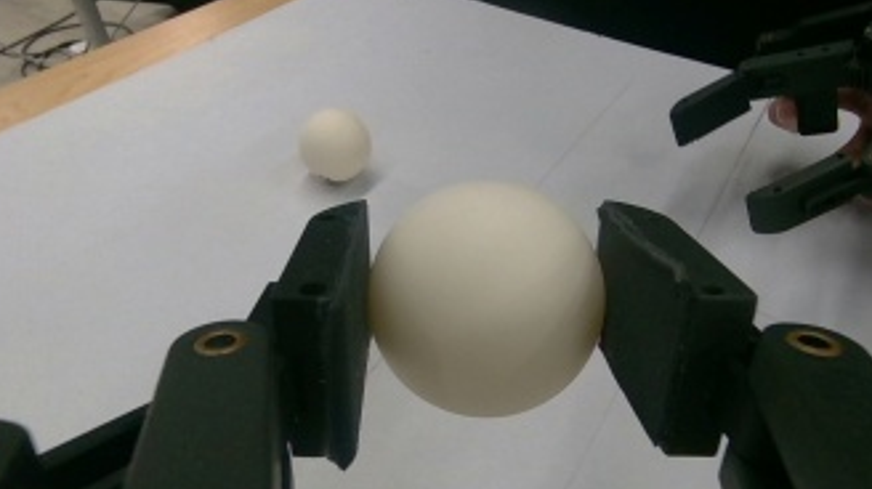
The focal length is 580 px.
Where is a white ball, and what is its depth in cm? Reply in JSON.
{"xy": [336, 142], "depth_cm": 30.6}
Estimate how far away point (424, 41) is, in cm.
46.8
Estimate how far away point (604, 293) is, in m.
0.110
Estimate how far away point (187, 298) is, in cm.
26.8
